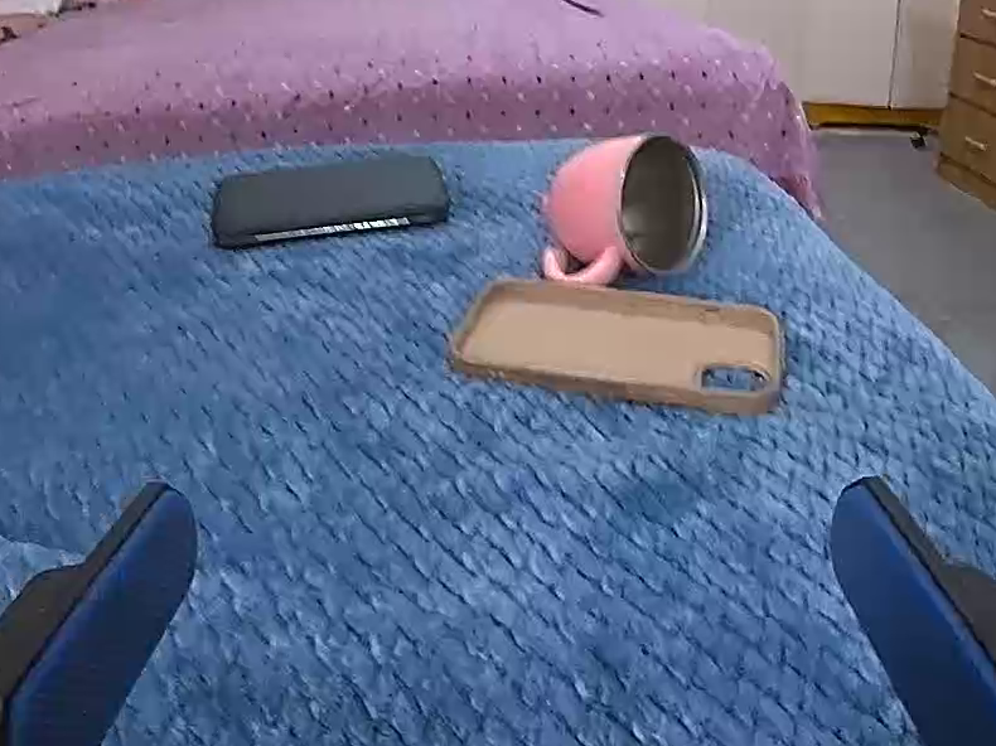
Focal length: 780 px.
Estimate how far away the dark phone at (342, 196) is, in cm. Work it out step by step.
Physical span: about 15.5 cm
Opposite edges: (210, 212), (446, 185)
Apparent span = sqrt((446 - 210)^2 + (212 - 185)^2) = 238 px
Distance = focal length * physical span / apparent span = 780 * 15.5 / 238 = 50.8 cm
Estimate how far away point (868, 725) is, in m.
0.18
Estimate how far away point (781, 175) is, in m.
1.19
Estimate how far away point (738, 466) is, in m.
0.28
